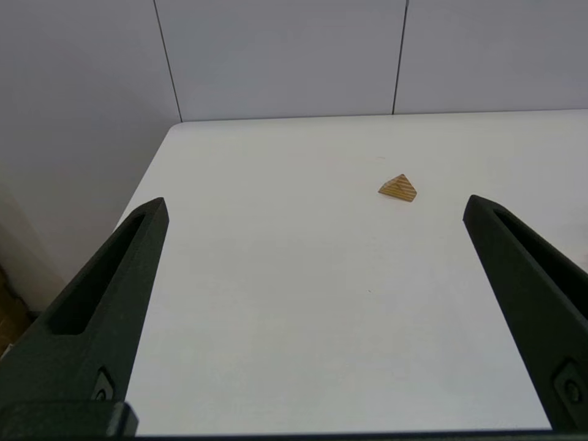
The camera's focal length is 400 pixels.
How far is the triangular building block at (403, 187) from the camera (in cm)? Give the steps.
Physical span ≈ 4.1 cm
Opposite edges: (386, 182), (415, 191)
Span in pixels = √((415 − 386)² + (191 − 182)²) = 30 px
Distance from the camera = focal length × physical span ÷ span in pixels = 400 × 4.1 ÷ 30 = 54.7 cm
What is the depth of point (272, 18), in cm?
61.9
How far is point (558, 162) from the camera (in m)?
0.590
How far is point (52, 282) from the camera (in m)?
1.027
